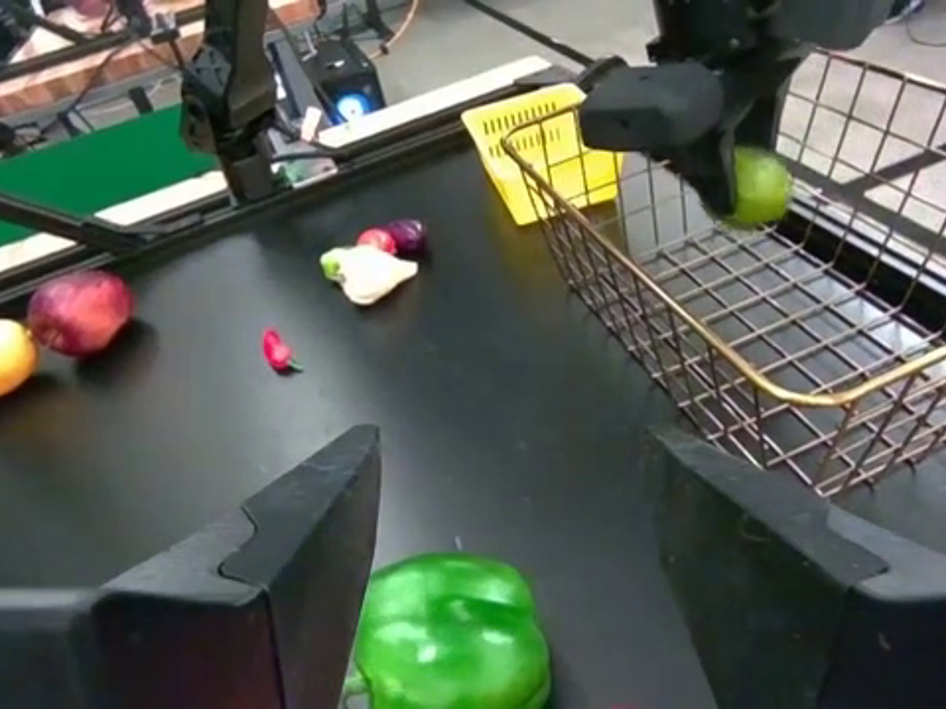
Would the green pepper at x=450, y=639 have to move rightward in the image to sit directly above or below the red pepper at x=278, y=355?
1: yes 2: no
2: no
With a dark bar growing down from the image's top, would the green pepper at x=450, y=639 stay uncovered longer than the green lime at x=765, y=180?
1: yes 2: no
1: yes
If the green lime and the green pepper at x=450, y=639 were towed in a line straight toward the camera, would the green pepper at x=450, y=639 be in front?
1: yes 2: no
1: yes
If a fog effect that thickens with distance were added to this image, which of the green lime or the green pepper at x=450, y=639 would look more washed out?
1: the green lime 2: the green pepper
1: the green lime
Should someone push the red pepper at x=278, y=355 leftward, as the camera sees it, to bring it within the gripper's reach?
1: yes 2: no
2: no
If y coordinates were measured upward from the bottom edge of the photo, which of the green lime or the green pepper at x=450, y=639 would have the smaller y?
1: the green lime 2: the green pepper
2: the green pepper
